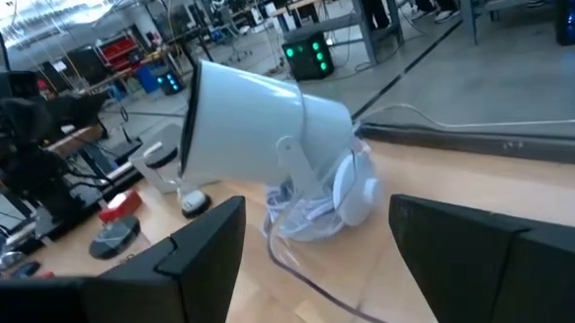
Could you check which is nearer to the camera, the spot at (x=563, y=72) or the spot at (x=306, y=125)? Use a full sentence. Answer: Depth-wise, of the spot at (x=563, y=72) and the spot at (x=306, y=125), the nearer is the spot at (x=306, y=125).
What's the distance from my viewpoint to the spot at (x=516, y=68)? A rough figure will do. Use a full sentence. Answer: The distance from the camera to the spot at (x=516, y=68) is 217 cm.
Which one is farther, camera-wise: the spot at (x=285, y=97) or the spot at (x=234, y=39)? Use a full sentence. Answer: From the camera's viewpoint, the farther of the spot at (x=285, y=97) and the spot at (x=234, y=39) is the spot at (x=234, y=39).
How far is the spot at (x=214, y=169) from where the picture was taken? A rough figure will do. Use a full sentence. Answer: The spot at (x=214, y=169) lies at roughly 27 cm from the camera.
